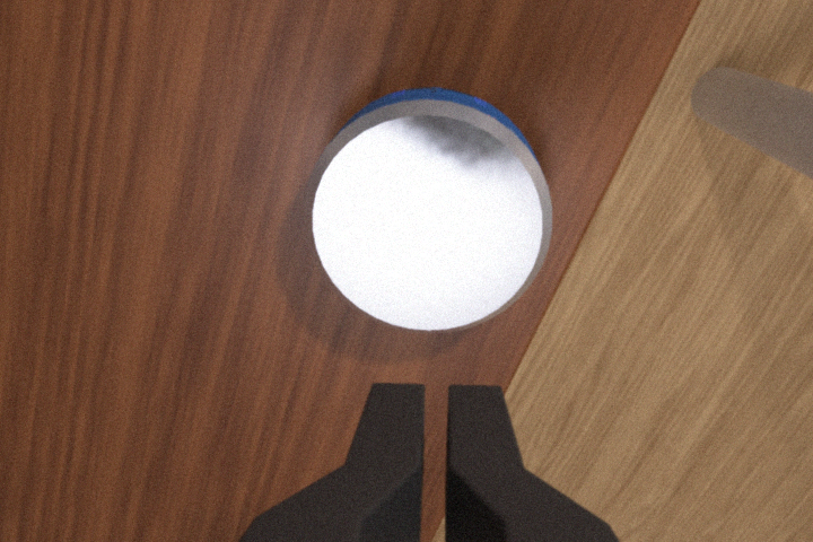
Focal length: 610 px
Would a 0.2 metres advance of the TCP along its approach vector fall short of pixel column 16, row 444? Nope.
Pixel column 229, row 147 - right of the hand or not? Nope.
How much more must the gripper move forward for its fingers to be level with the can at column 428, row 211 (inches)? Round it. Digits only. 4
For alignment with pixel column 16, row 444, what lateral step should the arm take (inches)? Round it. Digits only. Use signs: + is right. -8
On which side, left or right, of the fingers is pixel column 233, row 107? left
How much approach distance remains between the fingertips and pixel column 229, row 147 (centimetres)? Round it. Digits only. 13
